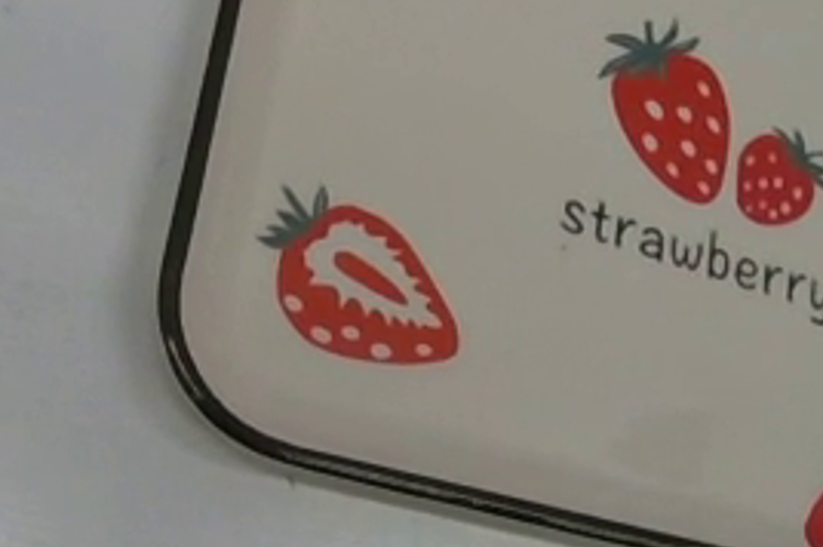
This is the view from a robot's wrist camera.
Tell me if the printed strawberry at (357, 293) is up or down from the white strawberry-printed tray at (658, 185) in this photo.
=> down
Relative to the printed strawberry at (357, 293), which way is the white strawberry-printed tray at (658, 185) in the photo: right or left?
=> right
